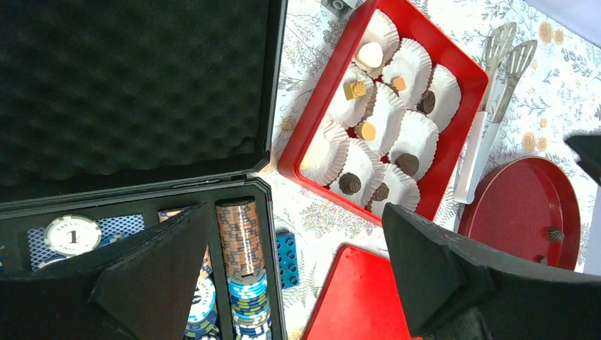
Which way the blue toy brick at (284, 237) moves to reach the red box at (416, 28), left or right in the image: right.
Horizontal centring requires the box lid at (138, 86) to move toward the right.
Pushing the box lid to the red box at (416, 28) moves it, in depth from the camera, farther
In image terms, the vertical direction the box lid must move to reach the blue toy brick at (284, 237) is down.
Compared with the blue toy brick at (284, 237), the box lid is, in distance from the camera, closer.
